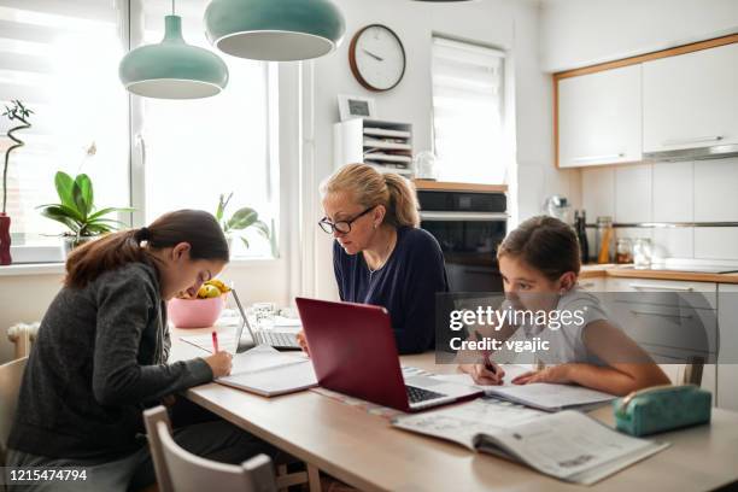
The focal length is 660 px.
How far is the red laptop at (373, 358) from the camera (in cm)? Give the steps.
Endpoints: (305, 336), (480, 390)
Actual size ~ 38.2 cm
Apparent size = sqrt((480 - 305)**2 + (390 - 336)**2) = 183 px
Distance from the camera = focal length * actual size / apparent size = 660 * 38.2 / 183 = 137.8 cm
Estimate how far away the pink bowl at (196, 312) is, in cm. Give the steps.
Endpoints: (168, 311), (222, 308)
Actual size ~ 20.7 cm
Apparent size = sqrt((222 - 168)**2 + (311 - 308)**2) = 54 px
Distance from the camera = focal length * actual size / apparent size = 660 * 20.7 / 54 = 253.0 cm
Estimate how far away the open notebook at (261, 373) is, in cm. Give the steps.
Endpoints: (232, 365), (317, 382)
Actual size ~ 21.9 cm
Apparent size = sqrt((317 - 232)**2 + (382 - 365)**2) = 87 px
Distance from the camera = focal length * actual size / apparent size = 660 * 21.9 / 87 = 166.1 cm
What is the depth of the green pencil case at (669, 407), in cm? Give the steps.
Endpoints: (613, 418), (712, 399)
Actual size ~ 17.5 cm
Apparent size = sqrt((712 - 613)**2 + (418 - 399)**2) = 101 px
Distance from the camera = focal length * actual size / apparent size = 660 * 17.5 / 101 = 114.4 cm
